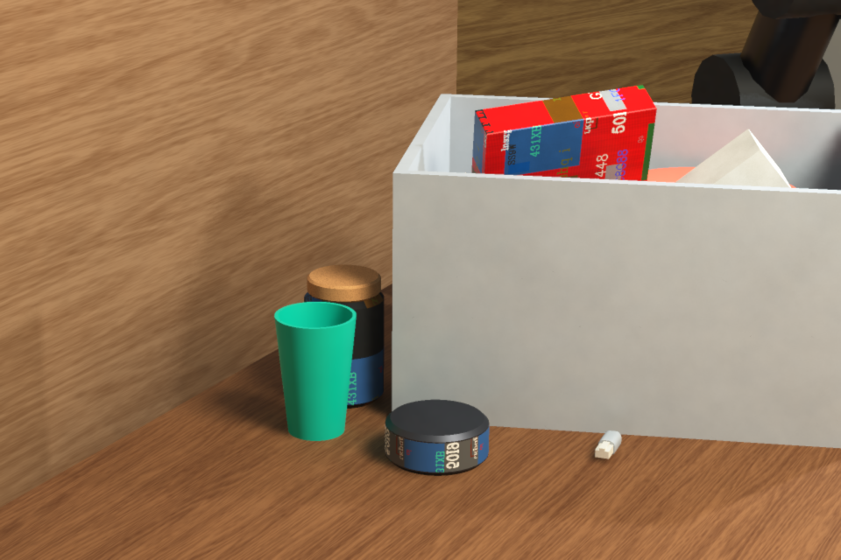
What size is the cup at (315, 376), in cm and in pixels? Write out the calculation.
True size ≈ 11.8 cm
Edge pixels: (315, 302), (315, 440)
Apparent size = 440 − 302 = 138 px
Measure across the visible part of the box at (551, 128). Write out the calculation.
True size ≈ 16.2 cm
Edge pixels: (474, 125), (653, 133)
Apparent size = √((653 − 474)² + (133 − 125)²) = 179 px
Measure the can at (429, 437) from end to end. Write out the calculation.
True size ≈ 8.3 cm
Edge pixels: (385, 437), (488, 437)
Apparent size = 488 − 385 = 103 px
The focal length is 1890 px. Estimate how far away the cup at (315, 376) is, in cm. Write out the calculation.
Distance = focal length × true size / apparent size = 1890 × 11.8 / 138 = 161.6 cm
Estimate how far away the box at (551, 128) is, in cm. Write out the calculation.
Distance = focal length × true size / apparent size = 1890 × 16.2 / 179 = 171.1 cm
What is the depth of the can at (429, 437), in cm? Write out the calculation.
Distance = focal length × true size / apparent size = 1890 × 8.3 / 103 = 152.3 cm
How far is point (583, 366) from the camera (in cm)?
159.2
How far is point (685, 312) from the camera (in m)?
1.56
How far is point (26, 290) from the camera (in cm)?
194.3
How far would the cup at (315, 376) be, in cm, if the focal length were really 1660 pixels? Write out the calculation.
Distance = focal length × true size / apparent size = 1660 × 11.8 / 138 = 141.9 cm
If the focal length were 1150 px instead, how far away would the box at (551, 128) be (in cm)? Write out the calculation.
Distance = focal length × true size / apparent size = 1150 × 16.2 / 179 = 104.1 cm
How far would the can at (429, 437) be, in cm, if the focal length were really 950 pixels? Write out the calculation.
Distance = focal length × true size / apparent size = 950 × 8.3 / 103 = 76.6 cm
